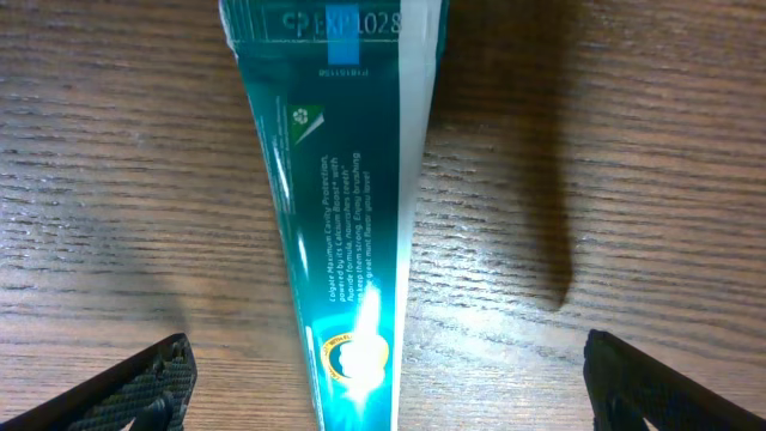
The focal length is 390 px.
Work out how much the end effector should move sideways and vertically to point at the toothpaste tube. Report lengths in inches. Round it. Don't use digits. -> left by zero inches and up by three inches
